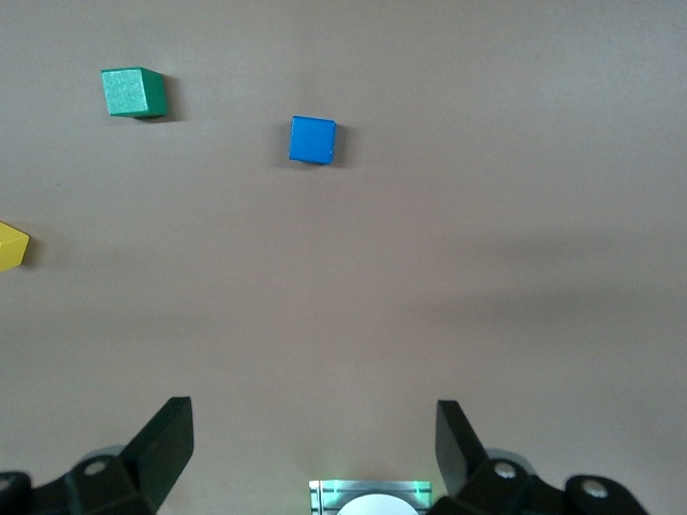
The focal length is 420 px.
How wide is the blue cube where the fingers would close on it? Approx. 52 mm
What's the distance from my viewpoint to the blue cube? Approx. 483 mm
